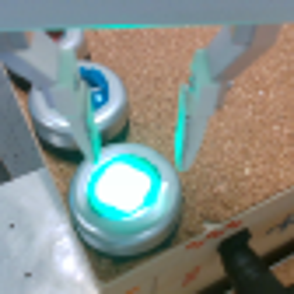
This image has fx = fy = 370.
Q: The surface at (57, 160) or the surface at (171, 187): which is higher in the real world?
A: the surface at (171, 187)
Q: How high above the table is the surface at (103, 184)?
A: 4 cm
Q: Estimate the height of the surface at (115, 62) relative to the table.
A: 0 cm
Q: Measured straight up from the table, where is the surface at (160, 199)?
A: 4 cm
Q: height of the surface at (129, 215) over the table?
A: 4 cm
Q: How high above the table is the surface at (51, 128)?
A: 4 cm
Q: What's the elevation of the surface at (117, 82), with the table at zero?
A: 4 cm
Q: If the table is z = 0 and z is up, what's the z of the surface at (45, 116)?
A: 4 cm
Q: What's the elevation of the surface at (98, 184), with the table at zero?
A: 4 cm
